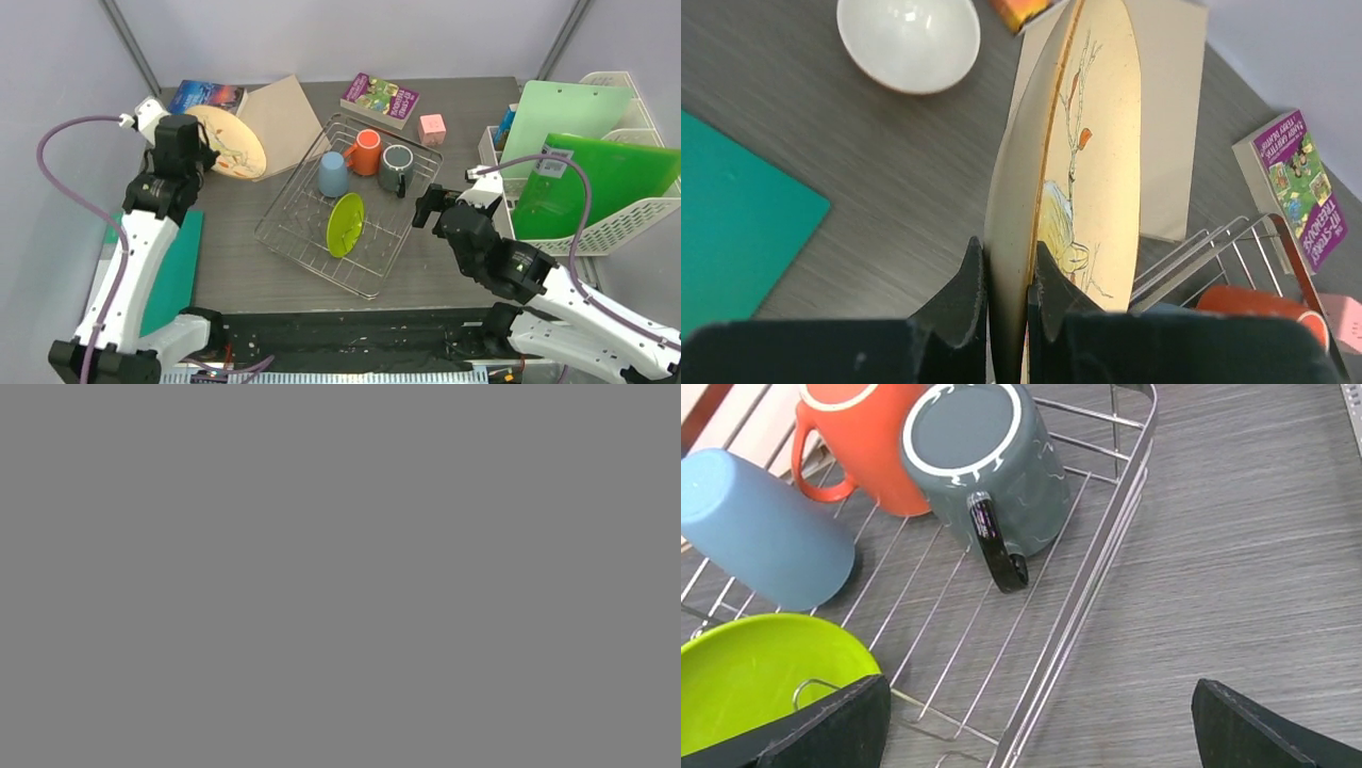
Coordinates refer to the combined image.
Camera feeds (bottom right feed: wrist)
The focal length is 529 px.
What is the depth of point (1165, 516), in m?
0.37
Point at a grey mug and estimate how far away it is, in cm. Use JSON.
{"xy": [980, 461], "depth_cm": 28.2}
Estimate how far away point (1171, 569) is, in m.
0.36
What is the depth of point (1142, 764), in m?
0.32
